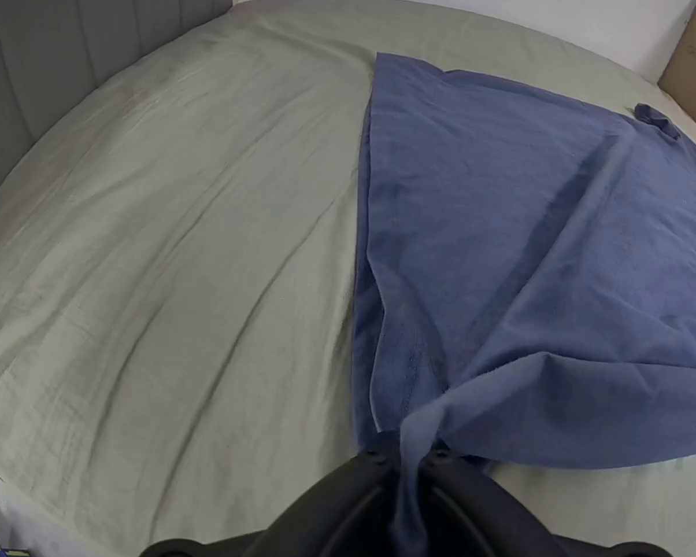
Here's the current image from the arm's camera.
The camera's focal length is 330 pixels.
viewer distance to point (510, 301): 0.172 meters
distance between point (510, 301) and point (199, 296): 0.179 meters
point (230, 429) z-depth: 0.141 meters
sensor-to-point (199, 296) distance: 0.180 meters
camera distance point (428, 227) minus point (188, 504): 0.083 meters
point (659, 212) distance from lens: 0.220 meters
